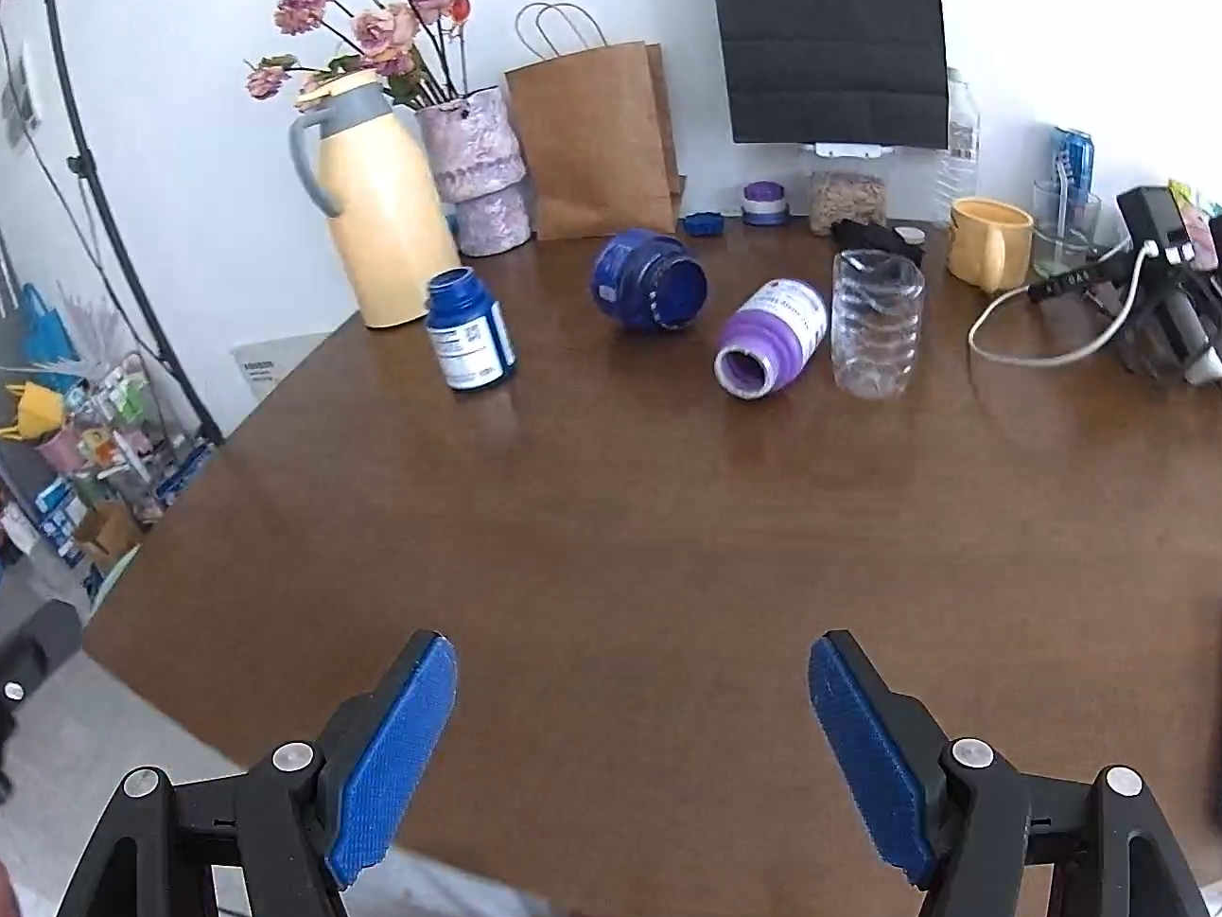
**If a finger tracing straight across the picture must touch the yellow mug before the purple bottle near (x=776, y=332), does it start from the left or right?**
right

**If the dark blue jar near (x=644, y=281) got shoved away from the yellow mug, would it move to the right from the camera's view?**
no

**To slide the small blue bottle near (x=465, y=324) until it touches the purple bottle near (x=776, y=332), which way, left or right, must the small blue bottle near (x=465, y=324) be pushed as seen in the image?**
right

